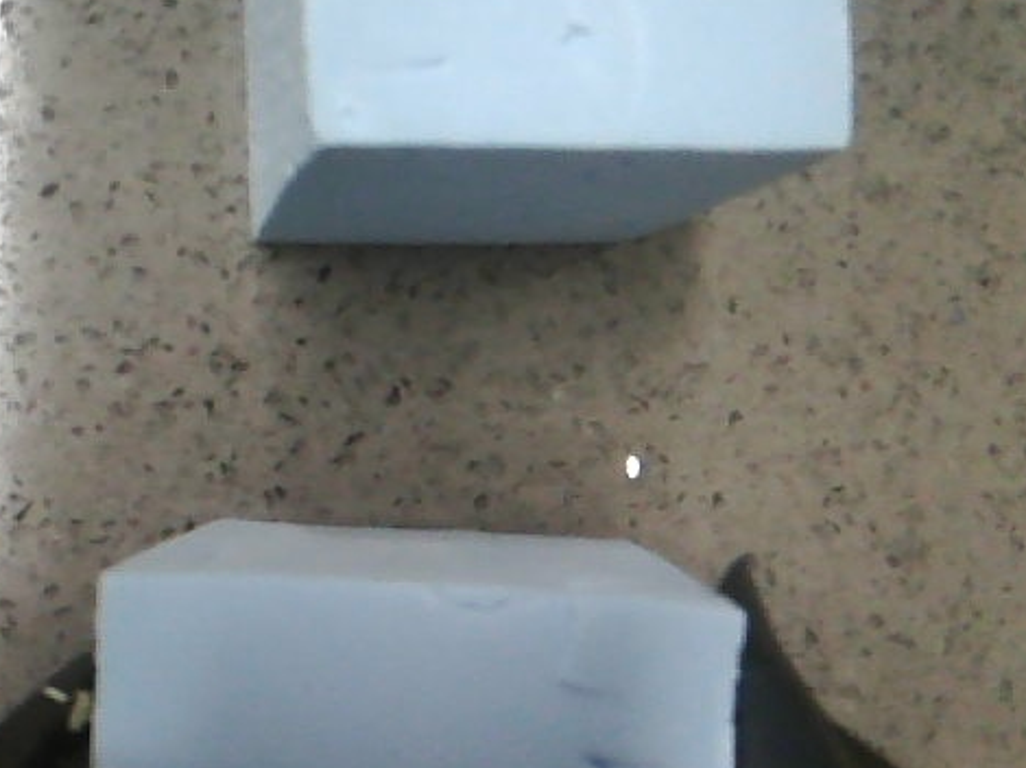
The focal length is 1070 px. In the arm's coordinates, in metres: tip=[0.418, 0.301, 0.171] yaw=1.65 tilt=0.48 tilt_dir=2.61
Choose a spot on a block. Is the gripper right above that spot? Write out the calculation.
Block: at (398, 756)
Going straight down, the gripper lands at: (407, 730)
Gap right in the image ≈ -0.007 m
Gap up in the image ≈ 0.003 m
Image right, in the arm's axes = (cos(yaw), sin(yaw)) = (cos(1.65), sin(1.65)) = (-0.079, 0.997)
Image up, in the arm's axes = (-sin(yaw), cos(yaw)) = (-0.997, -0.079)
Move = gap right · image right + gap up · image up = -0.007 · (-0.079, 0.997) + 0.003 · (-0.997, -0.079) = (-0.002, -0.007) m
Goal = tip + move = (0.418, 0.301) + (-0.002, -0.007) = (0.416, 0.294) m
Length of the move = √((-0.002)² + (-0.007)²) = 0.007 m
Lined up (within 0.02 m)? 0.007 < 0.02, so yes
